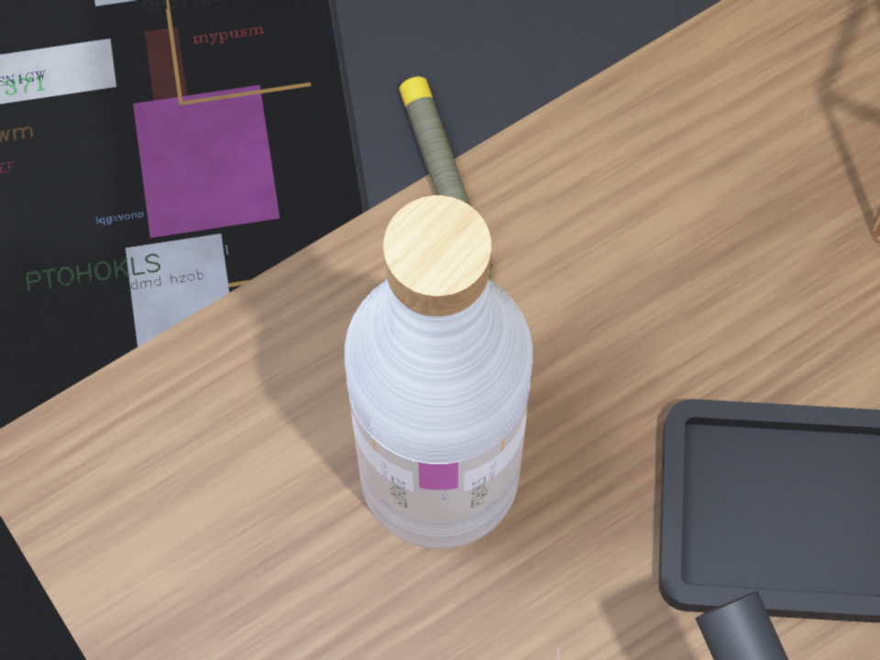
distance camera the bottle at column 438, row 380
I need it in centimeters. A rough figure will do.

Somewhere near 67 cm.

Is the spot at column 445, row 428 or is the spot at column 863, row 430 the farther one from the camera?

The spot at column 863, row 430 is the farther one.

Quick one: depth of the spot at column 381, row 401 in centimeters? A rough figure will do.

The spot at column 381, row 401 sits about 69 cm away.

